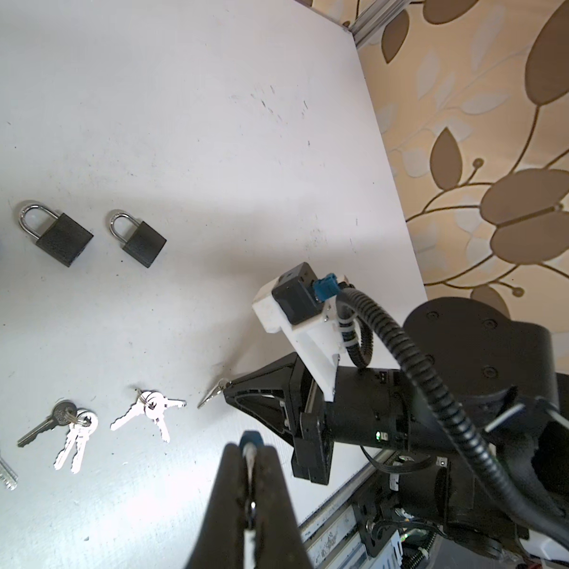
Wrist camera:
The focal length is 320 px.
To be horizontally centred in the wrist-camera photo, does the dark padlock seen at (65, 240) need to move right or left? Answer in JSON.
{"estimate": "right"}
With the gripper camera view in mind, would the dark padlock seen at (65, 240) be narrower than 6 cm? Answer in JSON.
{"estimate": true}
